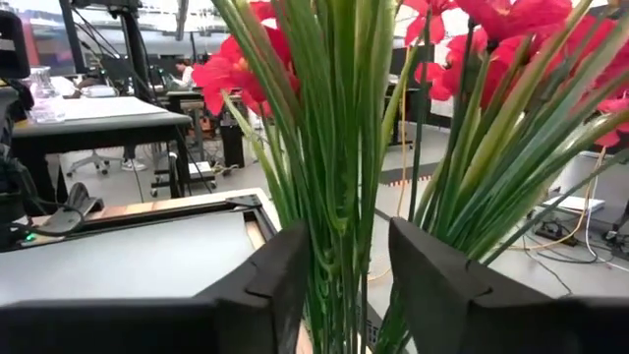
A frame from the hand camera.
**What's the z-distance of pixel <159, 265> from the camera (m)?**
0.447m

**Where along the depth axis is pixel <347, 51>, counting from the camera (m)?**
0.099m

**Distance from camera to pixel <413, 323>: does it exceed 0.2m?**
No

**How far apart are pixel <347, 51> and pixel <318, 168> in real space, point to point (m)?**
0.040m

**Does pixel <385, 77> fall at a range of less than 0.24m from the camera?**
Yes

